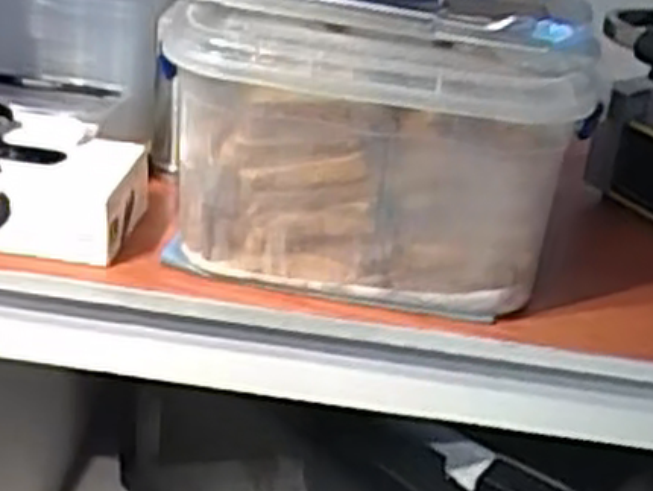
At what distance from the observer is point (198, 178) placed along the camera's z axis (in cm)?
89.4

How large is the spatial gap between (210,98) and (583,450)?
44.4 centimetres

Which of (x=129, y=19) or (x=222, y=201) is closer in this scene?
(x=222, y=201)

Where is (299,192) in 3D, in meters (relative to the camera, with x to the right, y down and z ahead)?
(-0.020, -0.041, 0.880)

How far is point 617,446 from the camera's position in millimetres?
966

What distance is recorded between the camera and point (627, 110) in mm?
1085

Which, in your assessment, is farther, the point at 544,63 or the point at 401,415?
the point at 401,415

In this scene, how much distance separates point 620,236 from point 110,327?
1.707ft

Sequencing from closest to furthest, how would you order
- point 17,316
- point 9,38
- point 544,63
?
1. point 544,63
2. point 17,316
3. point 9,38

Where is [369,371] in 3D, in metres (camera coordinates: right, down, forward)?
(0.036, 0.104, 0.938)

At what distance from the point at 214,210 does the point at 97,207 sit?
95 millimetres

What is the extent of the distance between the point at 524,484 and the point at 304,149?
0.38m

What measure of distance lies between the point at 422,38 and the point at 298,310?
0.24 m

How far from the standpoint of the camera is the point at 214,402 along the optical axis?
133.9 centimetres

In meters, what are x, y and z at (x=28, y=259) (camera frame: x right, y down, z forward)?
(-0.238, 0.011, 0.922)

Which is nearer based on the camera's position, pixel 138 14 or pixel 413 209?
pixel 413 209

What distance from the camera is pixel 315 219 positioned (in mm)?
889

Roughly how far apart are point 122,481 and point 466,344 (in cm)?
62.3

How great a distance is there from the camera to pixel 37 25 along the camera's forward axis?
1060 millimetres

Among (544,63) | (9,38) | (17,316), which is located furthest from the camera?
(9,38)

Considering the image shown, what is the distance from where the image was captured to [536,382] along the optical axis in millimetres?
927

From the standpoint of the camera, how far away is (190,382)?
96.7 cm

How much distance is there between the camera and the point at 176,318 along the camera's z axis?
3.030ft
